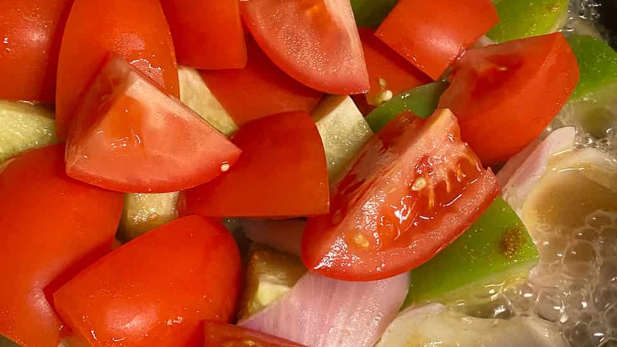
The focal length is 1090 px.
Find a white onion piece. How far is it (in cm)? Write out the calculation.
Pixel: (334, 313)
Opposite edges: (240, 324), (400, 305)
Size in the image = √((400 − 240)² + (324 − 305)²) = 161 px
Real size ≈ 4.7 cm
Distance = focal length × real size ÷ size in the image = 1090 × 4.7 ÷ 161 = 31.8 cm
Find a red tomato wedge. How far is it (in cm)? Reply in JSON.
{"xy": [20, 247], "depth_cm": 30.5}
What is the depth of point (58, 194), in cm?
31.2
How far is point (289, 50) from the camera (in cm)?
34.4
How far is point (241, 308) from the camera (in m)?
0.33
